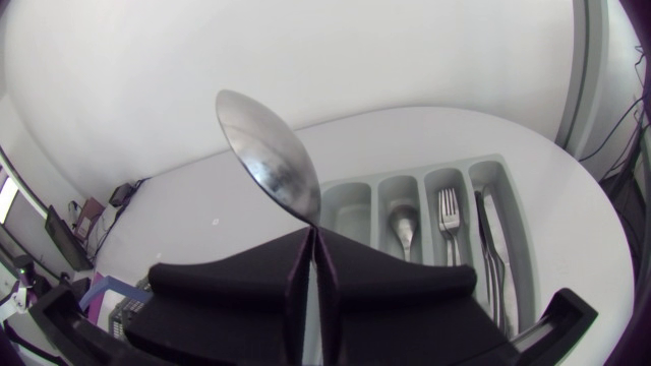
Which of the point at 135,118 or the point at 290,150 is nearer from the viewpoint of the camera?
the point at 290,150

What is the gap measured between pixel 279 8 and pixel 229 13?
115 mm

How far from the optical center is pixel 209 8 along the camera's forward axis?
0.381 metres

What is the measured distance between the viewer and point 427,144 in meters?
0.393

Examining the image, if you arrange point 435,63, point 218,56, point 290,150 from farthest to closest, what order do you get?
point 218,56
point 435,63
point 290,150

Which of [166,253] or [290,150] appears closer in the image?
[290,150]

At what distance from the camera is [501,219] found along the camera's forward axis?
0.790 ft

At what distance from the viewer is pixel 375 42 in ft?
1.364

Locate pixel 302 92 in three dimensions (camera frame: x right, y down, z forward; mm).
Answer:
(-33, -191, 533)

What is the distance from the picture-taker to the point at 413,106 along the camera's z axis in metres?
0.509

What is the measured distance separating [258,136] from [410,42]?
460 millimetres

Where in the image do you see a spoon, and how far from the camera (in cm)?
(401, 225), 30.1 cm

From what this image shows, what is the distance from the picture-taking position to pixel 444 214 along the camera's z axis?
28.1 cm

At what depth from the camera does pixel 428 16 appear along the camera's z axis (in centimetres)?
34.7

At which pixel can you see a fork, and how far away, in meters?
(450, 214), 0.277 meters

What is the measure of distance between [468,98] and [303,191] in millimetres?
561

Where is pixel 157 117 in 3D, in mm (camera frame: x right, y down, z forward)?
(-547, -186, 645)

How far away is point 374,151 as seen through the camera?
1.438 feet

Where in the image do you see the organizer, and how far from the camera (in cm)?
(351, 194), 35.0 cm

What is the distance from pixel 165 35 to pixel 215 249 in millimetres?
548
